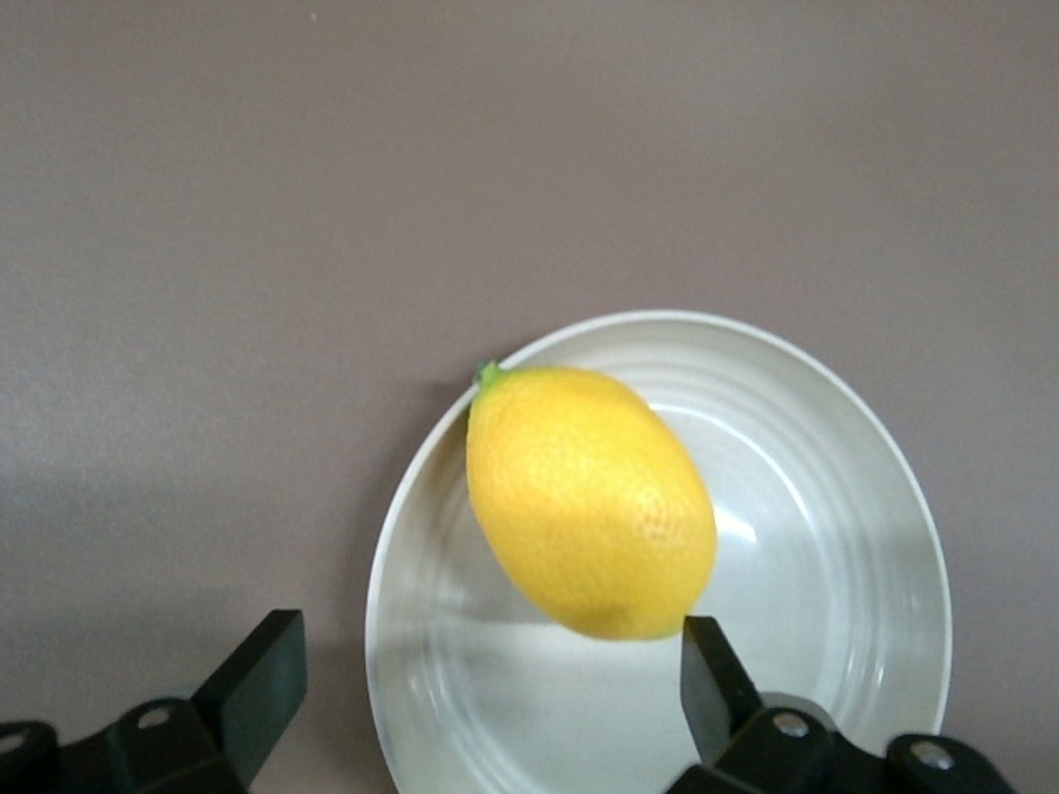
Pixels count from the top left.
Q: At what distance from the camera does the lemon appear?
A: 153 millimeters from the camera.
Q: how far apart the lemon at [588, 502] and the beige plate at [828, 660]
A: About 127 millimeters apart.
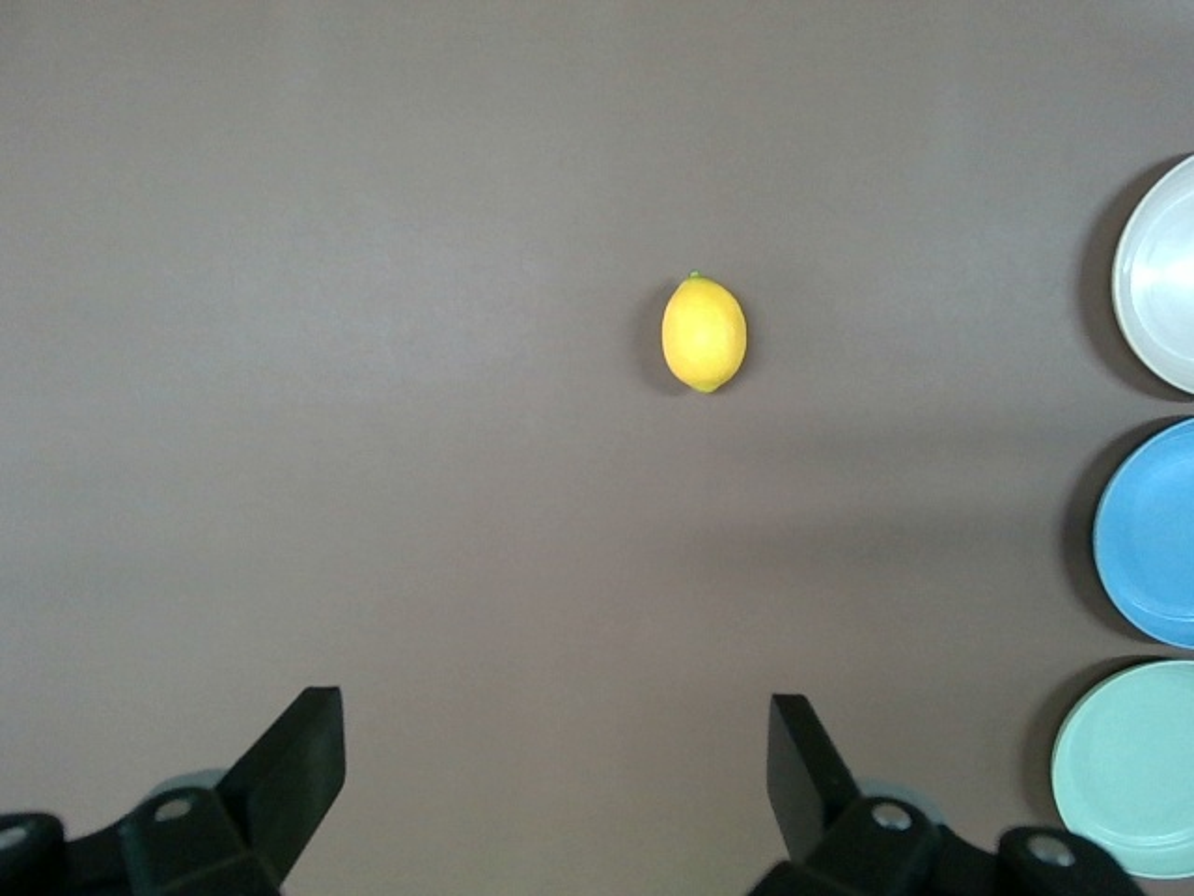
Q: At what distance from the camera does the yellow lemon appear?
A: 552 millimeters from the camera.
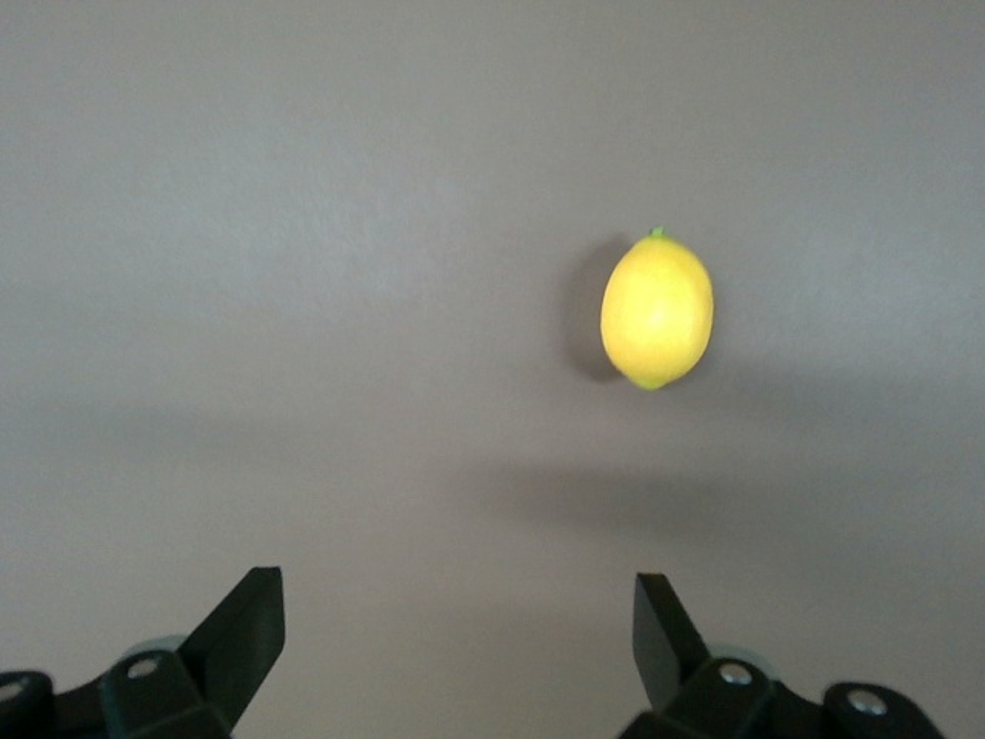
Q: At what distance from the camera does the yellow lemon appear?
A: 339 millimeters from the camera.
